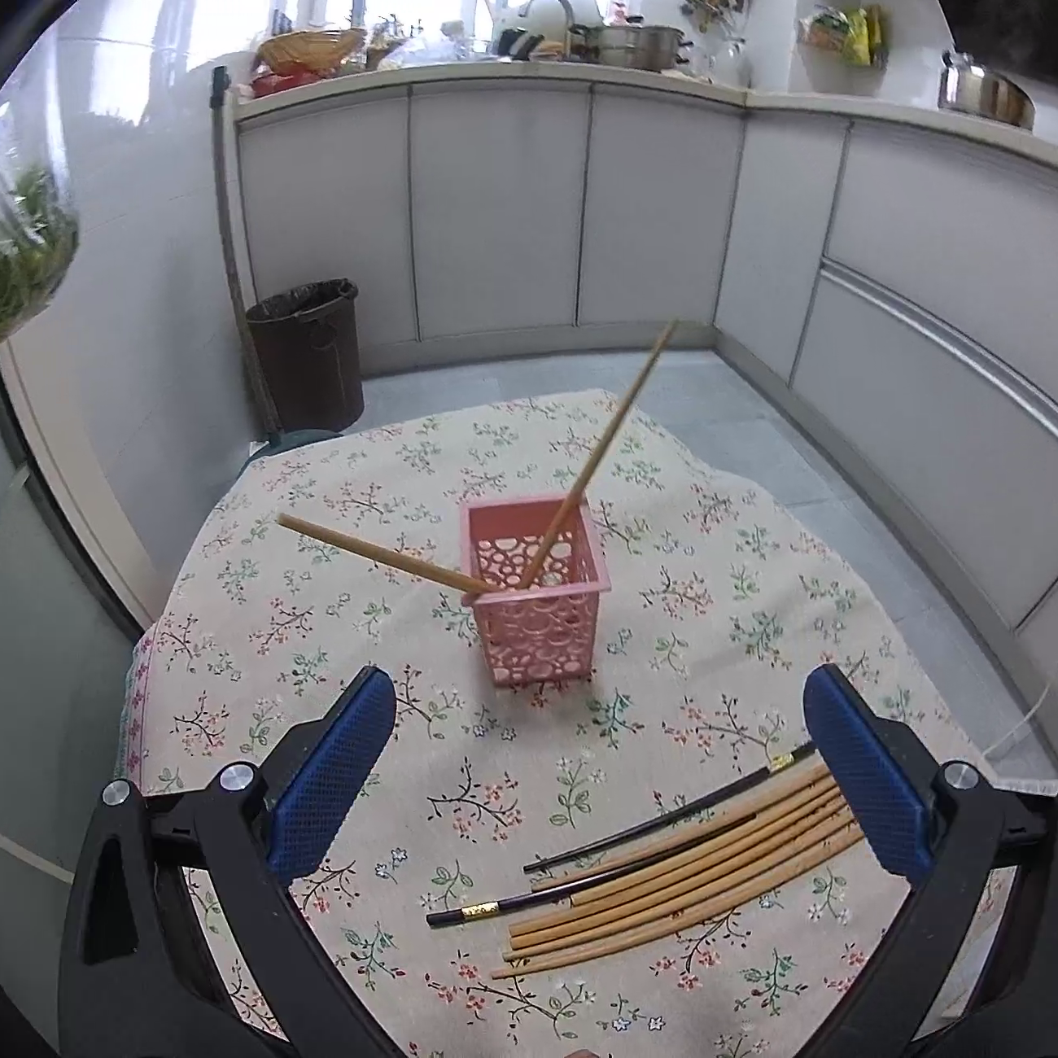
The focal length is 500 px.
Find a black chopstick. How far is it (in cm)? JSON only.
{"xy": [781, 762], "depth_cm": 28.7}
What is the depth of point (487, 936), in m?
0.20
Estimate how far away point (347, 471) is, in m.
0.45
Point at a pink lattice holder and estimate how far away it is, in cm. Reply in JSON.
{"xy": [537, 633], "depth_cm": 28.7}
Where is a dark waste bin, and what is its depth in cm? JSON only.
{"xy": [307, 343], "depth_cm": 80.0}
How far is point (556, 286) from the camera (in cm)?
115.1
